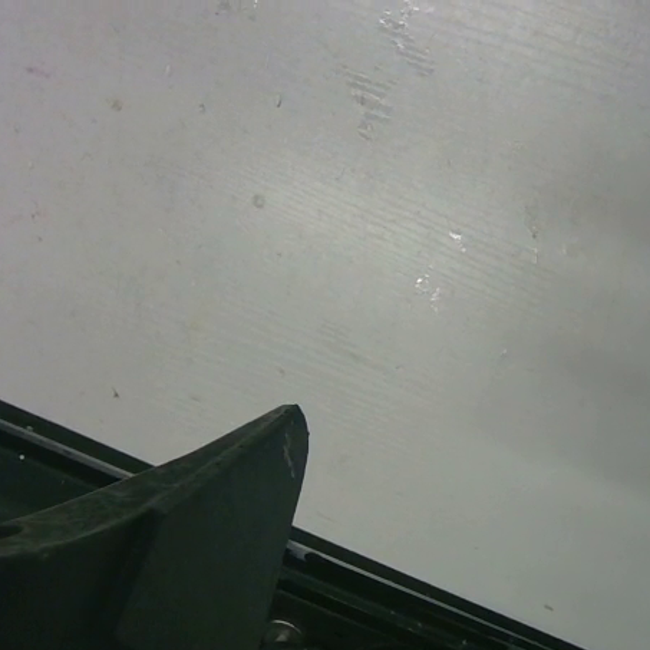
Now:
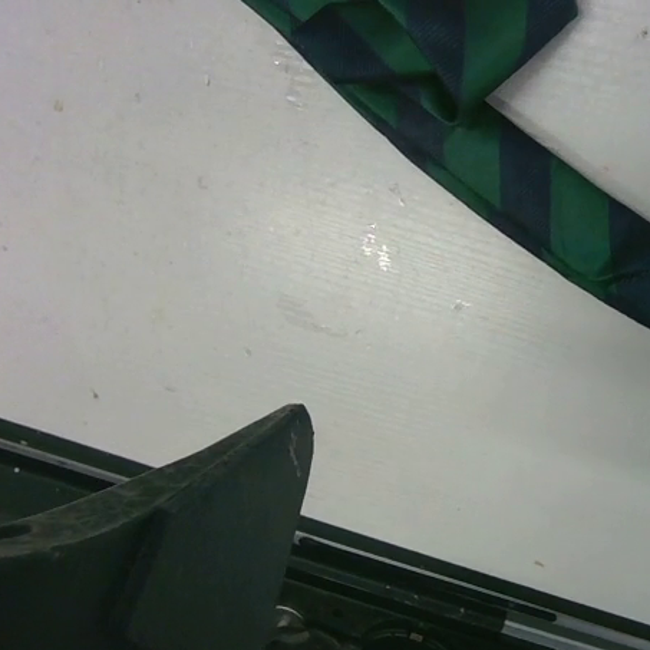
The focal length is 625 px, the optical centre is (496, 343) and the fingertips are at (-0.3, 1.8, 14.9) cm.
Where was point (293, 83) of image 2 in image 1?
[367, 116]
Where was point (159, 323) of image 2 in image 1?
[193, 333]
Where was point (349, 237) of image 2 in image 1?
[403, 274]
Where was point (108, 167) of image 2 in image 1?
[160, 172]
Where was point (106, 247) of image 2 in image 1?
[148, 251]
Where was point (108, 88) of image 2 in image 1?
[172, 94]
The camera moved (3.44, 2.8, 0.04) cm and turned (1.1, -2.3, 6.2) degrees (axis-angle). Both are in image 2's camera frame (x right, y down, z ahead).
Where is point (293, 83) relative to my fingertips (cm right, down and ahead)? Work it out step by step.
In image 1: (367, 116)
Lens distortion: small
Without the rotation = (367, 116) rotated by (-1.1, 2.3, -6.2) degrees = (371, 145)
Parallax in x = 371 - 293 = 78 px
Pixels from centre = 371 - 496 = -125 px
Depth = (focal length * move right - pixels from centre * move ahead) / parallax = (625 * 3.44 - (-125) * 0.04) / 78 = (2150 - (-5)) / 78 = 2155 / 78 = 27.6 cm
Right of the camera = (x - centre x) * depth / focal length = (293 - 496) * 27.6 / 625 = -9.0 cm
Down from the camera = (y - centre y) * depth / focal length = (83 - 343) * 27.6 / 625 = -11.5 cm
Offset = (right, down, depth) - fingertips = (-9.0, -11.5, 27.6) - (-0.3, 1.8, 14.9) = (-8.7, -13.3, 12.7) cm
If I closed now, would that point be between the fingertips? no
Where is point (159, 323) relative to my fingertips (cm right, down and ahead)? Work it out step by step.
In image 1: (193, 333)
Lens distortion: small
Without the rotation = (193, 333) rotated by (-1.1, 2.3, -6.2) degrees = (225, 376)
Parallax in x = 225 - 159 = 66 px
Pixels from centre = 225 - 496 = -271 px
Depth = (focal length * move right - pixels from centre * move ahead) / parallax = (625 * 3.44 - (-271) * 0.04) / 66 = (2150 - (-10.84)) / 66 = 2160.84 / 66 = 32.7 cm
Right of the camera: about -17.8 cm
Down from the camera: about -1.1 cm
Offset = (right, down, depth) - fingertips = (-17.8, -1.1, 32.7) - (-0.3, 1.8, 14.9) = (-17.5, -2.9, 17.8) cm
If I closed now, would that point be between the fingertips? no
